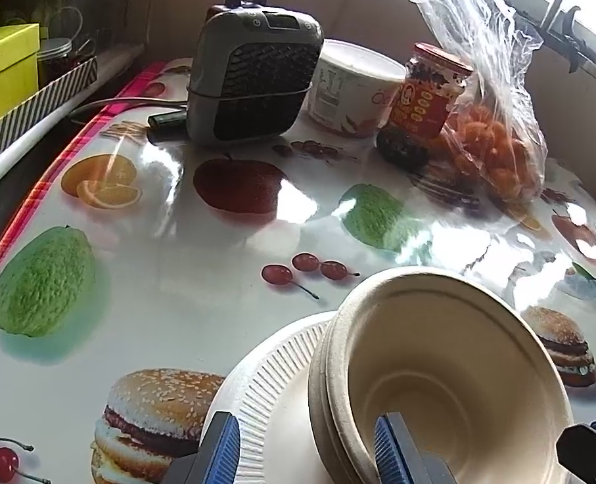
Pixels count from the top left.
From where the picture was taken, pixel 1,73 is about 320 mm away.
Pixel 541,166 sits 435 mm from the camera.
Seen from the camera, pixel 367,387 lies at a depth of 180 mm.
